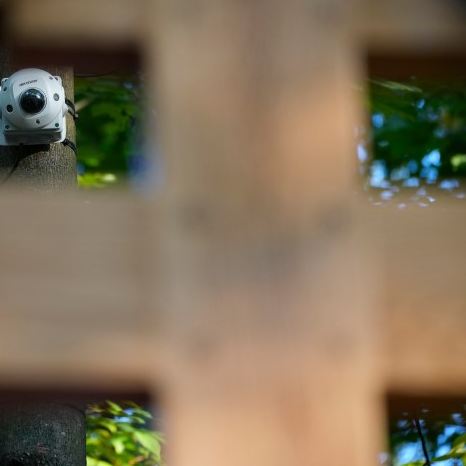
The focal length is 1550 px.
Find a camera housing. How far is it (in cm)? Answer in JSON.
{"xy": [30, 108], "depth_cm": 312.5}
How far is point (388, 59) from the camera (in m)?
1.90
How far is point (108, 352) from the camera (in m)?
1.80
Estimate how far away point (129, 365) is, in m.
1.80
